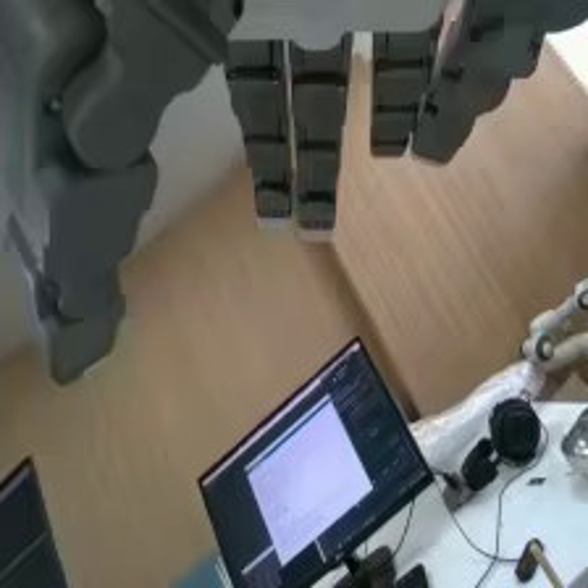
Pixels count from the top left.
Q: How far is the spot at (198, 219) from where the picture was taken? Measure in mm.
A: 2893
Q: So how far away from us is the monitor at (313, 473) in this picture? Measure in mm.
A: 918
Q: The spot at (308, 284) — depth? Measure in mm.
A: 2769
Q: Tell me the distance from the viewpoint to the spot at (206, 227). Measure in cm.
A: 288.1
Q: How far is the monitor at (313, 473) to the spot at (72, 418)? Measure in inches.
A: 98.2
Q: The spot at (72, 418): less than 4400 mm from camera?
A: Yes
